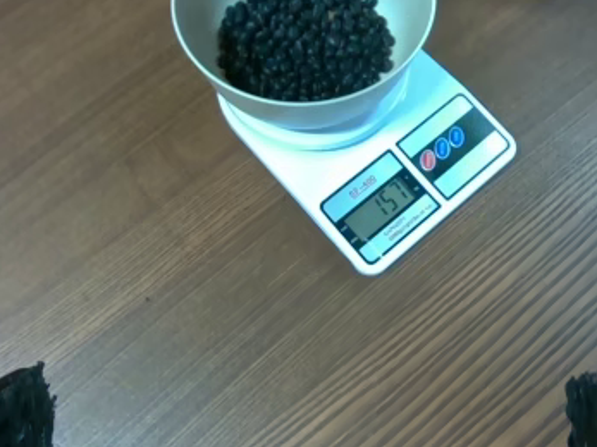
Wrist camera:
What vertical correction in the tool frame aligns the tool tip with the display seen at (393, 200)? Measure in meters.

down by 0.097 m

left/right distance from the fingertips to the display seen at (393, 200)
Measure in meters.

right by 0.048 m

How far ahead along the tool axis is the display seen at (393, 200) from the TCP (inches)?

11.1 in

